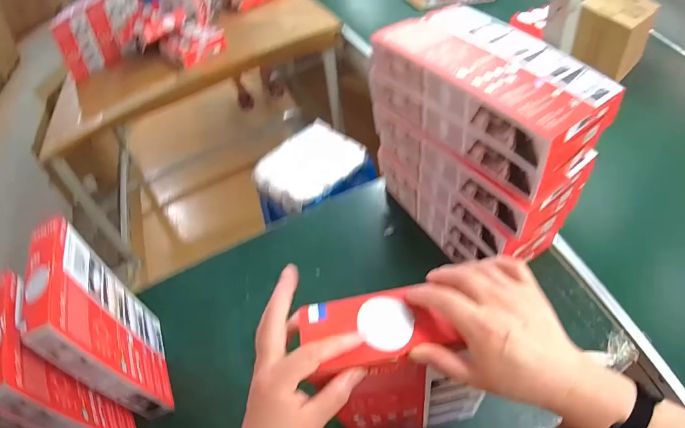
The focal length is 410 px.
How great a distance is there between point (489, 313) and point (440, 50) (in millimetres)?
372

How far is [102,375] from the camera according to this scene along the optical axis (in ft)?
1.526

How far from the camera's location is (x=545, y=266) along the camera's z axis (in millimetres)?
683

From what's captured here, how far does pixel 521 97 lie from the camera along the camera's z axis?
0.426m

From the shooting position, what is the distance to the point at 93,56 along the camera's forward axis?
1600 mm

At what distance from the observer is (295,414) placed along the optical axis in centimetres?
28.9

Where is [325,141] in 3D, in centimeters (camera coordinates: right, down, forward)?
(-5.6, -22.9, 129.1)

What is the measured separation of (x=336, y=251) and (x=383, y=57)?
365mm

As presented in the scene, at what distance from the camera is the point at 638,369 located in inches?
20.82

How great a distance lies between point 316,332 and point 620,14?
1258mm

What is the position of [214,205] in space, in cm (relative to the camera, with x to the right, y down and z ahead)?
(-68.2, -5.1, 209.3)

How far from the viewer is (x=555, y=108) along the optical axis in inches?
16.01

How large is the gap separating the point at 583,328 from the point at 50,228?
0.852 m

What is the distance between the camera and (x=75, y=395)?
461 millimetres

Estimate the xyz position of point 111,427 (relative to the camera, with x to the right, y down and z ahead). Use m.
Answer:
(-0.381, 0.321, 0.505)

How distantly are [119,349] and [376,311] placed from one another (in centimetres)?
42.4

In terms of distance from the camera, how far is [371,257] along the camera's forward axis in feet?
2.459
